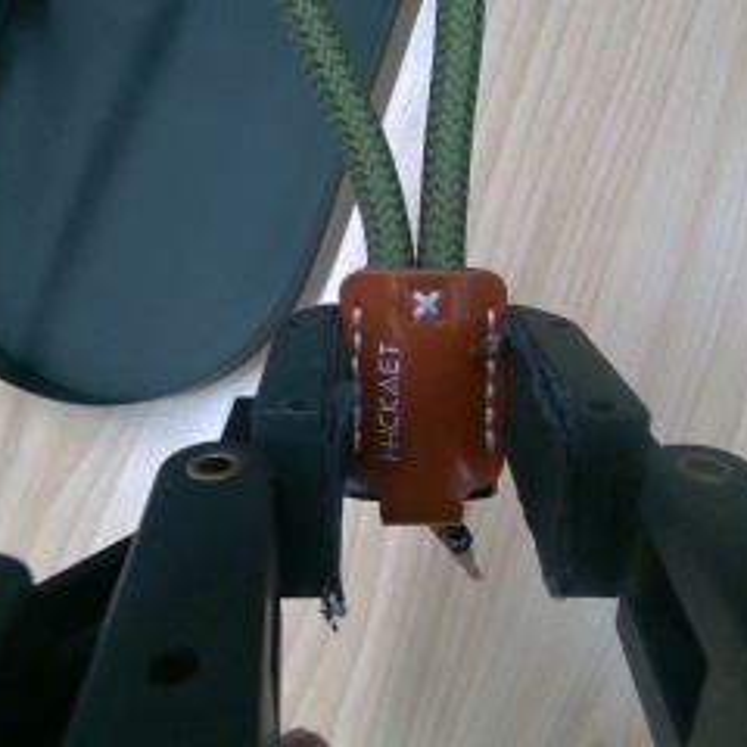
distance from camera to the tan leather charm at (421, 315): 4 in
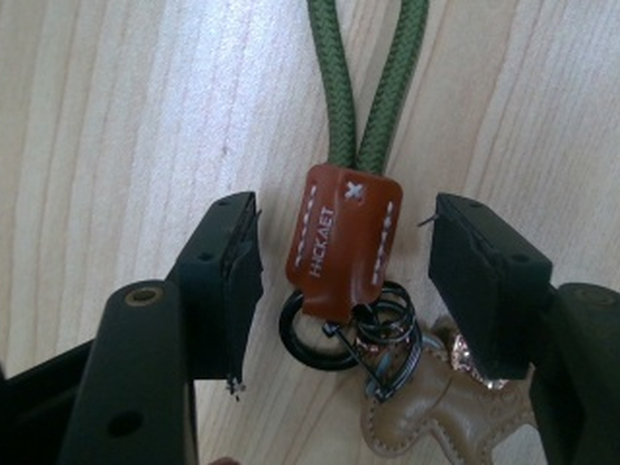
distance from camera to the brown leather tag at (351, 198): 4 in
